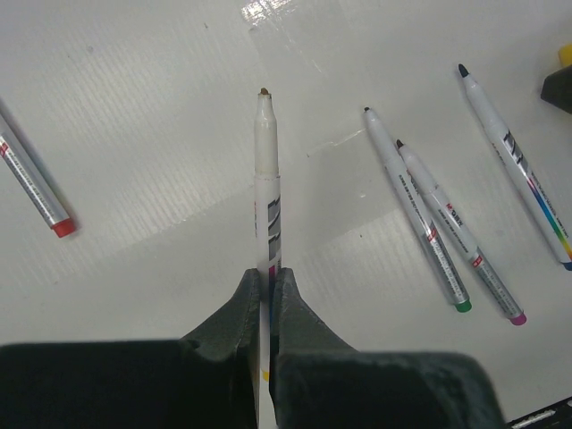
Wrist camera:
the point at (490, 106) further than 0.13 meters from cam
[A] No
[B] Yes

[B] Yes

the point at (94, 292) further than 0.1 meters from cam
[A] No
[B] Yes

[B] Yes

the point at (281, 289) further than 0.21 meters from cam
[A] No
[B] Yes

[A] No

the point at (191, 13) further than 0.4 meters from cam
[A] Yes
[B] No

[B] No

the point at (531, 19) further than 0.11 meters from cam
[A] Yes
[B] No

[A] Yes

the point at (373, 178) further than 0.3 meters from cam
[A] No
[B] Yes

[A] No

